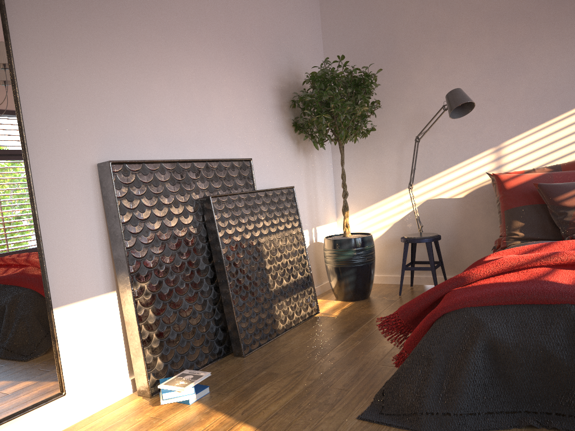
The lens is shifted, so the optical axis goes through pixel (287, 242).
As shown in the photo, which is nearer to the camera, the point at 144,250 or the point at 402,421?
the point at 402,421

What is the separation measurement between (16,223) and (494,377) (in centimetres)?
213

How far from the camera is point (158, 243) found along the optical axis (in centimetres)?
274

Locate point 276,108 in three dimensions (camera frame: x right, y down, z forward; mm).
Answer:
(-88, -1086, 4002)

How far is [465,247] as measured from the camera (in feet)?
14.2

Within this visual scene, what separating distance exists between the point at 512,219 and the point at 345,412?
1.97m

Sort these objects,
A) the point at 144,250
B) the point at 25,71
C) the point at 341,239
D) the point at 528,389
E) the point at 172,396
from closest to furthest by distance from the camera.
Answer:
the point at 528,389
the point at 25,71
the point at 172,396
the point at 144,250
the point at 341,239

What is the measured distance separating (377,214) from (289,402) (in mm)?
2661

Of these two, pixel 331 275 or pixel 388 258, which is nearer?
pixel 331 275

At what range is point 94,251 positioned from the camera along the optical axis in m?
2.51

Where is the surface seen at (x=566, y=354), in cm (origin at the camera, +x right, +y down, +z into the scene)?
(107, 43, 190)

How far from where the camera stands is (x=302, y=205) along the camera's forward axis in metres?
4.34

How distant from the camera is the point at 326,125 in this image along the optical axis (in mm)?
3970

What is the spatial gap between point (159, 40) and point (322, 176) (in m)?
2.14

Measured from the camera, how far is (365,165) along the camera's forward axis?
468 centimetres

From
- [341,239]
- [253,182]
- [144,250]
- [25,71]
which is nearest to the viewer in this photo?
[25,71]

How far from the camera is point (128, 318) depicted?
8.50 ft

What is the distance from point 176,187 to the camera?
9.48ft

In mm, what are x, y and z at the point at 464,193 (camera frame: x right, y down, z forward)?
(1515, -425, 4266)

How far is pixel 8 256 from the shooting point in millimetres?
2127

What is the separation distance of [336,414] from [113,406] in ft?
3.79

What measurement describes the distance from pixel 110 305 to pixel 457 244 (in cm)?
301
